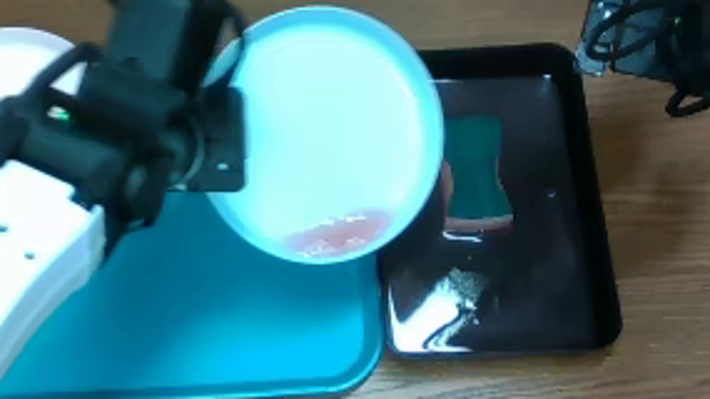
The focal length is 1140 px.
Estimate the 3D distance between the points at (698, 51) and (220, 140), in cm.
29.7
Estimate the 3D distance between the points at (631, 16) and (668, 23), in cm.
3.3
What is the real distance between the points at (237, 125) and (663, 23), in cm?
29.2
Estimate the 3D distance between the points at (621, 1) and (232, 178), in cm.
30.5
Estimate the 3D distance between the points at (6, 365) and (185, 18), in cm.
19.7
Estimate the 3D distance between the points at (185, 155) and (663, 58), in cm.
33.6
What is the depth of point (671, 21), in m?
0.730
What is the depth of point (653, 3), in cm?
76.1
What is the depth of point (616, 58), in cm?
76.3
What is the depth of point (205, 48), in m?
0.606
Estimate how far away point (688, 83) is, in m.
0.760
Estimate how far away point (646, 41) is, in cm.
76.2
